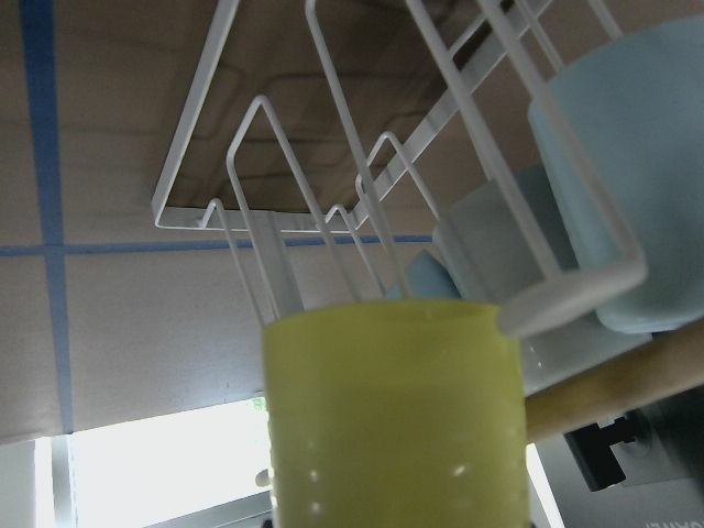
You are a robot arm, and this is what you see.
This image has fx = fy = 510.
The camera is separated from the surface at (x=680, y=498) by 20.5 inches.
The camera is separated from the surface at (x=183, y=387) by 22.4 inches.
The camera is separated from the surface at (x=494, y=83) by 10.8 inches.
